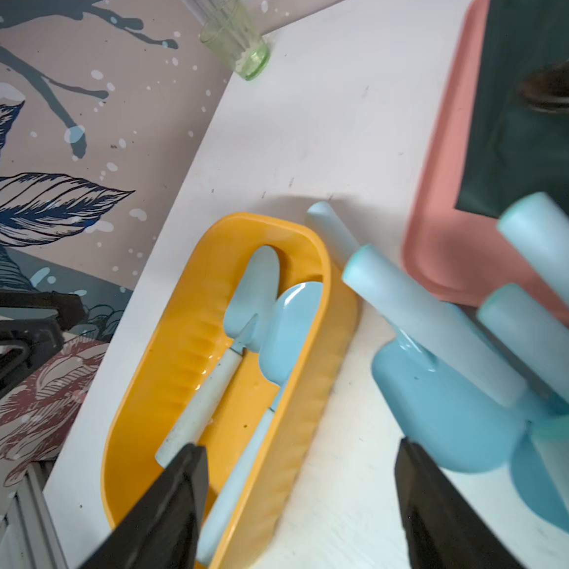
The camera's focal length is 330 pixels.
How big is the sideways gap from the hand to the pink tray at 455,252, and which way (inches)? right: 4.2 inches
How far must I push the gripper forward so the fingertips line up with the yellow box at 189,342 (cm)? 19.2 centimetres
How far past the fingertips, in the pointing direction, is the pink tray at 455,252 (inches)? 5.8 inches
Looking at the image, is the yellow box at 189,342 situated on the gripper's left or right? left
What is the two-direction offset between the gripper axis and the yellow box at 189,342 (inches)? left: 4.2 inches, then down: 4.4 inches
